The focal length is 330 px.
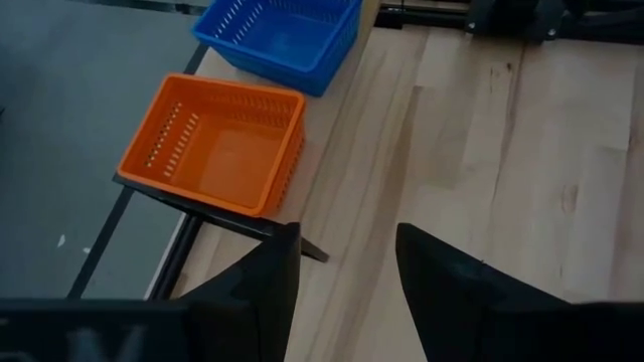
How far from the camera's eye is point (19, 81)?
6.641 feet

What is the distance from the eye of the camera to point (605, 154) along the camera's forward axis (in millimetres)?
410

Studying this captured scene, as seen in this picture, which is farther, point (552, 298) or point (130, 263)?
point (130, 263)

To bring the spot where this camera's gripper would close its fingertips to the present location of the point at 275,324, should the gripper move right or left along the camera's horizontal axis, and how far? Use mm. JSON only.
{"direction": "left", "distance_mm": 21}

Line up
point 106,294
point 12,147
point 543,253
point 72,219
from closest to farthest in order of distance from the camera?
point 543,253 → point 106,294 → point 72,219 → point 12,147

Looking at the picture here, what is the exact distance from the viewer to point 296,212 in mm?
313

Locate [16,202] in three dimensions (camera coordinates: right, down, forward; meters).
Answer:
(-1.599, 0.096, 1.675)

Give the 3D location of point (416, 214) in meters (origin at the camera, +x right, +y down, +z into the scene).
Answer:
(0.123, 0.041, 0.436)

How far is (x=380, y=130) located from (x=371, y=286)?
0.739ft

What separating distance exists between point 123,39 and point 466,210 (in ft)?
7.560

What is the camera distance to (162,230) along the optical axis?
1.436 m

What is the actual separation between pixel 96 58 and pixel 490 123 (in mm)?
2324

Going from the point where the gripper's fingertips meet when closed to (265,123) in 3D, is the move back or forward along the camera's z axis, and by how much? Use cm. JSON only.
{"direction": "forward", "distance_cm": 22.6}

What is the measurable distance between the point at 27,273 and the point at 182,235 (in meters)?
1.594

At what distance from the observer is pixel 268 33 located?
1.264 feet

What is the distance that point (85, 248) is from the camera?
58.74 inches

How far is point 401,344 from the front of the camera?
15.25 inches

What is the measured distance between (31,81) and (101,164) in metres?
0.928

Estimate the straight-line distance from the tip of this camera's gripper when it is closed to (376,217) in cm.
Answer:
34.3

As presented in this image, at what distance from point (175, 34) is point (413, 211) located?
1994 millimetres

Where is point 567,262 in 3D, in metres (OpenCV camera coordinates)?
(0.285, 0.093, 0.379)

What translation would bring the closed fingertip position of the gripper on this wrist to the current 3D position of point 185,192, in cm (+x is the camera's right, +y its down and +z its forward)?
(-12.5, -1.2, 15.9)

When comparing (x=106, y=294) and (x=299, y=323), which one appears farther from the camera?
(x=106, y=294)

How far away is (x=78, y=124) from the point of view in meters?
1.795

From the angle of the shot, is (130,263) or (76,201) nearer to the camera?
(130,263)

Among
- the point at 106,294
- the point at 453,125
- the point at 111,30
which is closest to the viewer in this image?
the point at 453,125

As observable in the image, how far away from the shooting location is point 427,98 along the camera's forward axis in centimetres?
49.1
